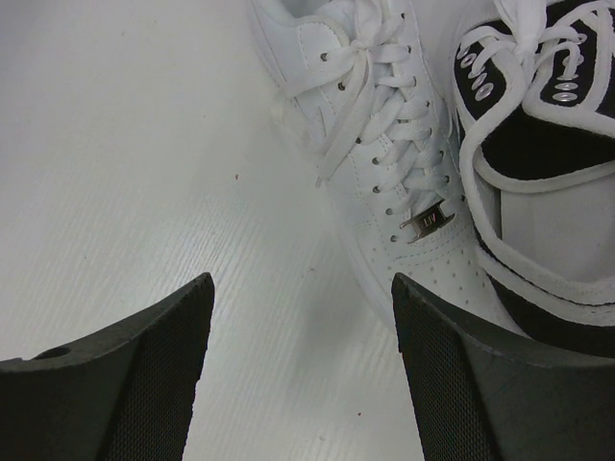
> Please tell me the depth of point column 236, row 316 as seen from the camera. Round it. Don't use digits.
ten inches
> What is the depth value of point column 340, row 16? Round it. Don't use digits.
six inches
> Can you tell how far point column 203, row 203 is from the camera? Round it. Don't use digits.
ten inches
> the depth at point column 558, row 350? Round it. Don't use digits.
three inches
> how much further back is point column 135, row 160 compared to point column 606, row 140
Round it. Don't use digits.
four inches
